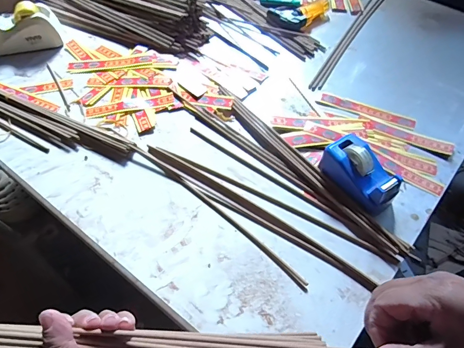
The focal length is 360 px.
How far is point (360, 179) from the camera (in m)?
0.440
